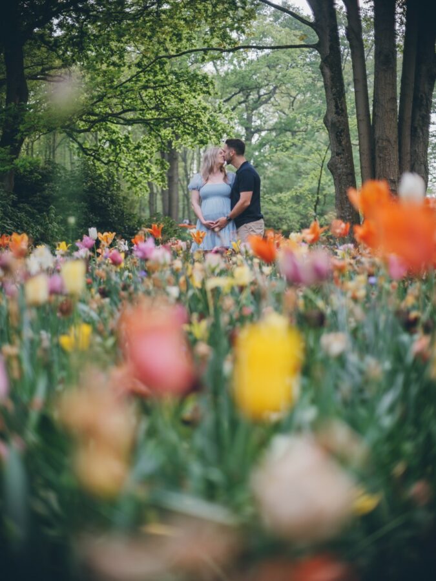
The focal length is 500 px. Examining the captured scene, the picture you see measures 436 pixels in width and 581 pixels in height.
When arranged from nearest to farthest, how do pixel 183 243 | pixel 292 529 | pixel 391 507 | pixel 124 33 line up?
pixel 292 529
pixel 391 507
pixel 183 243
pixel 124 33

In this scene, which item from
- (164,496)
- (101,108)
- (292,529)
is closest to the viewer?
(292,529)

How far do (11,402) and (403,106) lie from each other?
7.42 metres

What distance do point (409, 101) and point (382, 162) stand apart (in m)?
1.15

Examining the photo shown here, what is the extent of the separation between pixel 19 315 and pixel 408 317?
0.96 meters

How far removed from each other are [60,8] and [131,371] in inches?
461

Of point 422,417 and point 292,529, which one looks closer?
point 292,529

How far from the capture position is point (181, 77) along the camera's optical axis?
11953mm

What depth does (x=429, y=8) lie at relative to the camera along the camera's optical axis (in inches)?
271

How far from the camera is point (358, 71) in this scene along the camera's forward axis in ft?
23.7

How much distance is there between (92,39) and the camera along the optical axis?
10391 mm

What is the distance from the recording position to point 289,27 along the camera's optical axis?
25.6 metres

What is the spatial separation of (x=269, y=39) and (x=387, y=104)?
20.4 metres

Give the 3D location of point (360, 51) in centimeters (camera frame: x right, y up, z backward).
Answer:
(206, 347, -721)

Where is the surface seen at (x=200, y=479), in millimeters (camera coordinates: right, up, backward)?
(-23, -245, -643)

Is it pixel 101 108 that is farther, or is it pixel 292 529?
pixel 101 108

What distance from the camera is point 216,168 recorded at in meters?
5.58

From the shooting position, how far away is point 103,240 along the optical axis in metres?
3.21

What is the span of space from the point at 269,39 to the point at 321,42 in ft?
62.9

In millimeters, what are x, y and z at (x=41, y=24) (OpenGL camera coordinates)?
(-3768, 5693, -10633)

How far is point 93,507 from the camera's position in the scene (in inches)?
26.1

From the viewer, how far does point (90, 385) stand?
741 mm

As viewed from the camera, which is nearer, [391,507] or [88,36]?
[391,507]
